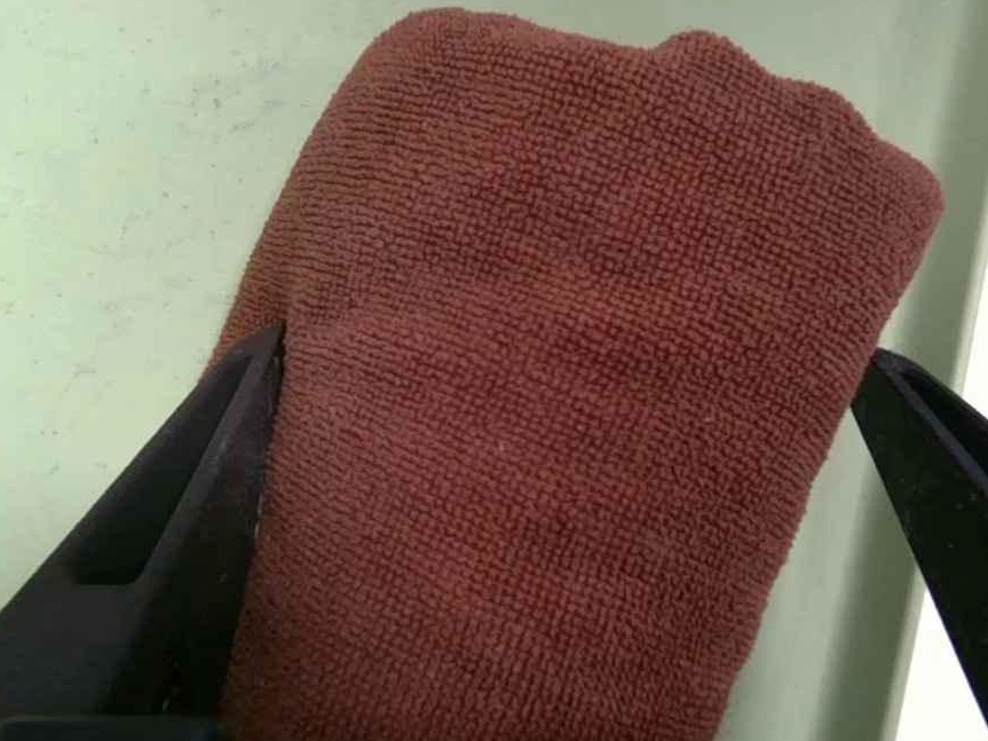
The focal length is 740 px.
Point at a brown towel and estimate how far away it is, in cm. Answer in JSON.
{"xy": [598, 229], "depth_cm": 8.6}
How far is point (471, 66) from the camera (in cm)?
9.3
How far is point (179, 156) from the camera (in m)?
0.137
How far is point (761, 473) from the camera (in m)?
0.086
